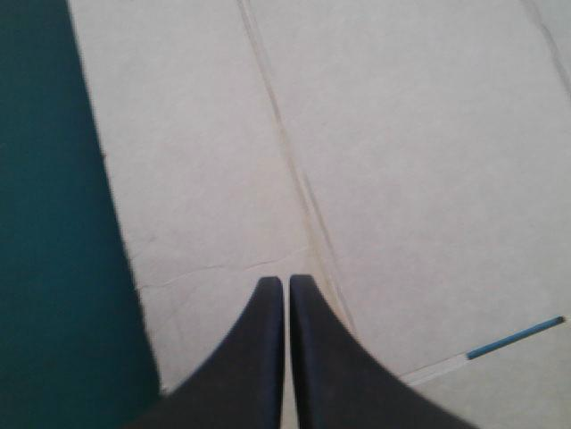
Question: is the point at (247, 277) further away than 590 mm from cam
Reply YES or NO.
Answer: NO

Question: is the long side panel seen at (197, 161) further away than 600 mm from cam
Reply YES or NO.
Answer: NO

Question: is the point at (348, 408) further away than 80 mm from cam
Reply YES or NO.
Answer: NO

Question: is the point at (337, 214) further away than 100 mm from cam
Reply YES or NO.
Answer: YES

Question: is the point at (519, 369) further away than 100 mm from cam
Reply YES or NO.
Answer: YES

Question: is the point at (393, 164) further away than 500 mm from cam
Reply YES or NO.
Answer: NO

